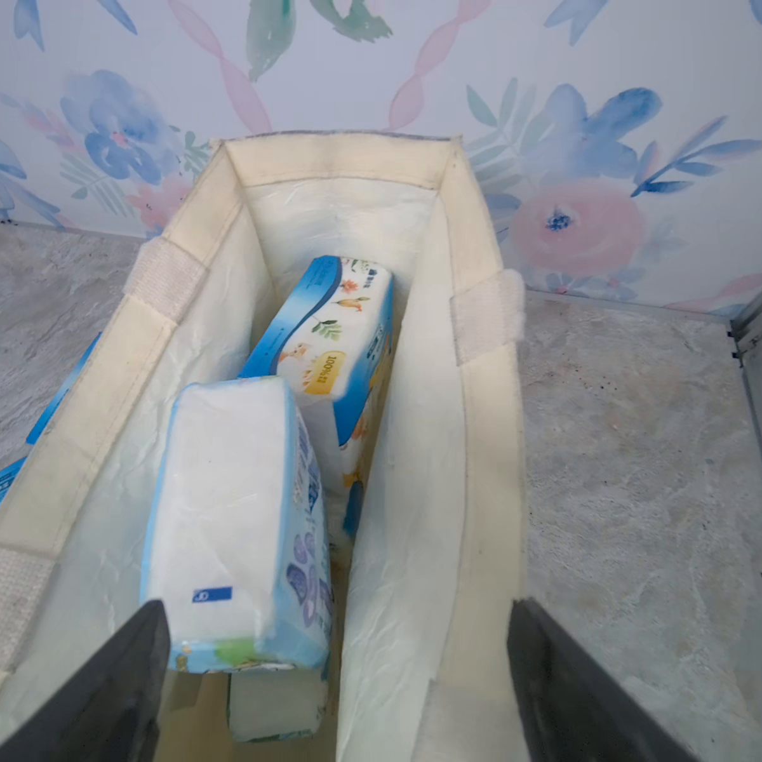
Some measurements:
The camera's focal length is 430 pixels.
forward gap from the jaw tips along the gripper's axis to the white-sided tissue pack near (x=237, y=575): 4.6 cm
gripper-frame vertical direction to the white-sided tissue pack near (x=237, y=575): down
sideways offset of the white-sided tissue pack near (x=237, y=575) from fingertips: 4.1 cm left
